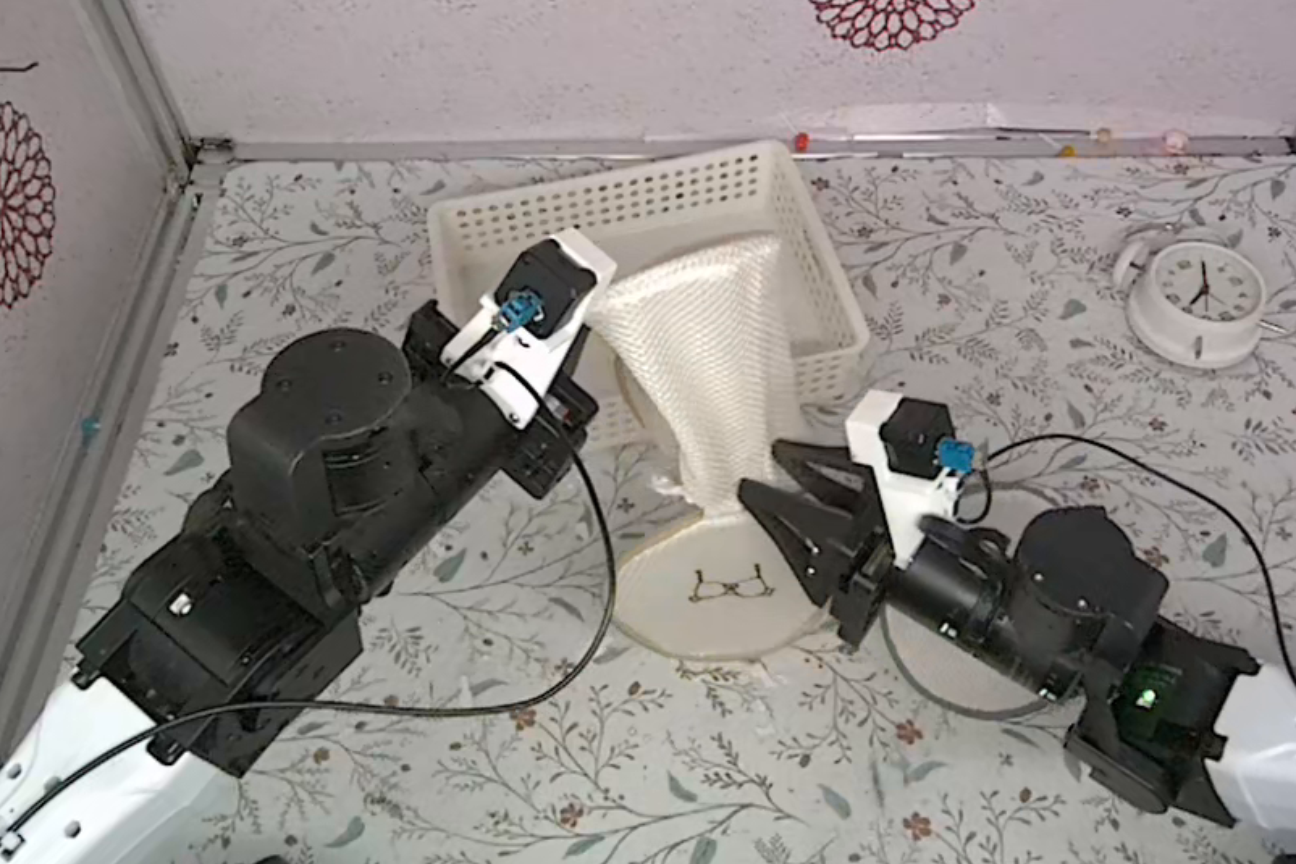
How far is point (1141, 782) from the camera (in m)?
0.584
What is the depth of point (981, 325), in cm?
110.3
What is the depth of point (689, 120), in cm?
125.8
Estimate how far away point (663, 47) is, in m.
1.200
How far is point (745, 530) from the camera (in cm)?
70.4
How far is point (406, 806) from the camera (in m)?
0.833
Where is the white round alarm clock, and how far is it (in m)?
(1195, 304), 1.058 m
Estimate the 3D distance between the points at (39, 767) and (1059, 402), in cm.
82.3
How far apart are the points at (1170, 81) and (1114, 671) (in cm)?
81.2
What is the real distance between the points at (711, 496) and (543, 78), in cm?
62.9
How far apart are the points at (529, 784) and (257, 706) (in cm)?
43.4
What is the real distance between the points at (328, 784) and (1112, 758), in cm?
54.2
